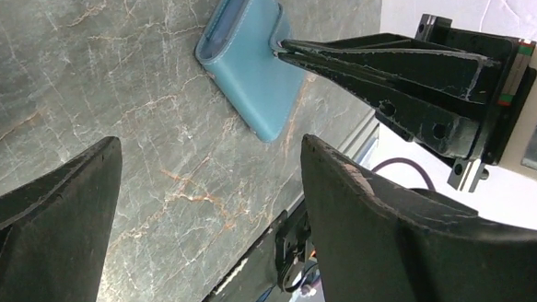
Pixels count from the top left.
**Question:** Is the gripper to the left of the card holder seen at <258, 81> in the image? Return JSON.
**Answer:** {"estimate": true}

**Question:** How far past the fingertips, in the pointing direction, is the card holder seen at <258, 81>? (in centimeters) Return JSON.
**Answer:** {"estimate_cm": 9.5}

